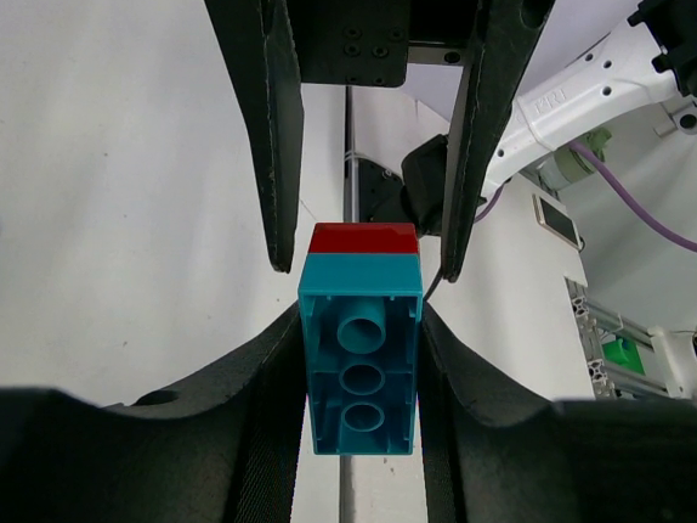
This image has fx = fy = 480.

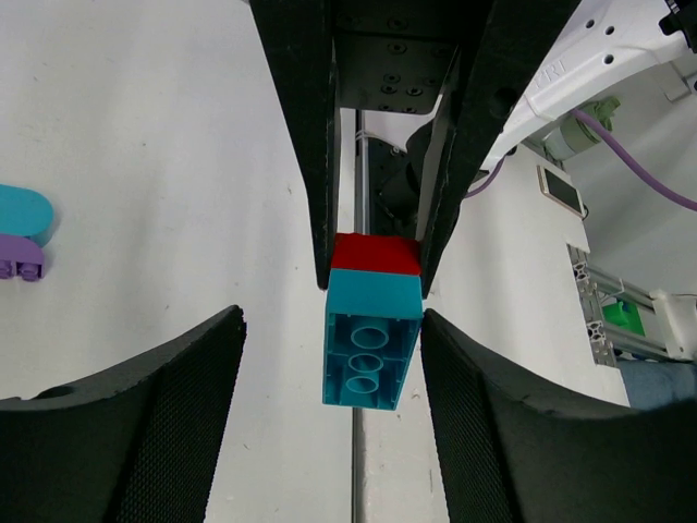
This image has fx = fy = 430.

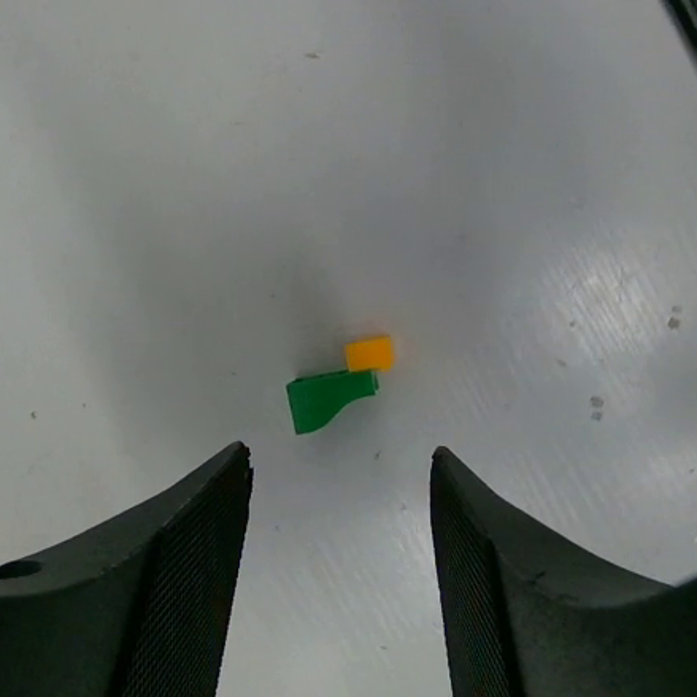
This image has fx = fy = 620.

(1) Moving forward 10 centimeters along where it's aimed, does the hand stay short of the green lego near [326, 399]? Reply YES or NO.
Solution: NO.
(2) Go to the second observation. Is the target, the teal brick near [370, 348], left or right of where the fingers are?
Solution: right
